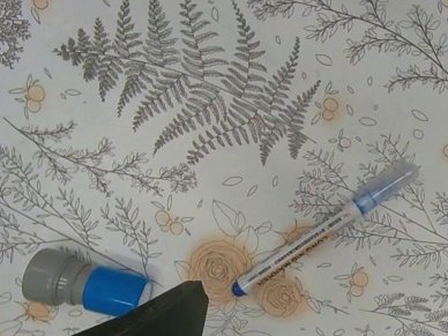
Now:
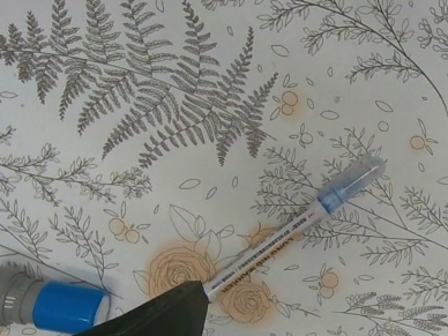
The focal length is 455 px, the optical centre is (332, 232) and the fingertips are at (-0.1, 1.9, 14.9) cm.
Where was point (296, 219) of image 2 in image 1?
[331, 219]
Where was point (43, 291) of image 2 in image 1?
[92, 275]
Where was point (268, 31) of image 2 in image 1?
[313, 41]
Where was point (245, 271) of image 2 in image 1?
[280, 266]
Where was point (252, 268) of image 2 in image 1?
[287, 263]
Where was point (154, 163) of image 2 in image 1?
[200, 160]
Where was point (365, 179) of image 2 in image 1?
[398, 184]
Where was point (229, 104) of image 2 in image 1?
[273, 108]
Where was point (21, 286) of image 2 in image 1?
[73, 269]
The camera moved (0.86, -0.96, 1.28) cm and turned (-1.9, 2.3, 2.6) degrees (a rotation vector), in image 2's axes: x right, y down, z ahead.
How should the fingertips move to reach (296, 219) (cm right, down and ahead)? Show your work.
Match in image 1: (331, 219)
Lens distortion: small
Without the rotation = (331, 219) rotated by (1.9, -2.3, -2.6) degrees = (312, 204)
Disparity in x = 312 - 296 = 16 px
Pixels from centre = 312 - 332 = -20 px
Depth = (focal length * move right - pixels from centre * move ahead) / disparity = (455 * 0.86 - (-20) * 1.28) / 16 = (391.3 - (-25.6)) / 16 = 416.9 / 16 = 26.1 cm
Right of the camera = (x - centre x) * depth / focal length = (296 - 332) * 26.1 / 455 = -2.1 cm
Down from the camera = (y - centre y) * depth / focal length = (219 - 232) * 26.1 / 455 = -0.7 cm
From the fingertips = (right, down, depth) - fingertips = (-2.1, -0.7, 26.1) - (-0.1, 1.9, 14.9) = (-2.0, -2.6, 11.2) cm
Between the fingers? no
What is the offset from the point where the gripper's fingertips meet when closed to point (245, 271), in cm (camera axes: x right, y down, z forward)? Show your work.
Match in image 1: (280, 266)
Lens distortion: small
Without the rotation = (280, 266) rotated by (1.9, -2.3, -2.6) degrees = (263, 254)
Disparity in x = 263 - 245 = 18 px
Pixels from centre = 263 - 332 = -69 px
Depth = (focal length * move right - pixels from centre * move ahead) / disparity = (455 * 0.86 - (-69) * 1.28) / 18 = (391.3 - (-88.32)) / 18 = 479.62 / 18 = 26.6 cm
Right of the camera = (x - centre x) * depth / focal length = (245 - 332) * 26.6 / 455 = -5.1 cm
Down from the camera = (y - centre y) * depth / focal length = (271 - 232) * 26.6 / 455 = 2.3 cm
From the fingertips = (right, down, depth) - fingertips = (-5.1, 2.3, 26.6) - (-0.1, 1.9, 14.9) = (-5.0, 0.4, 11.7) cm
Between the fingers? no
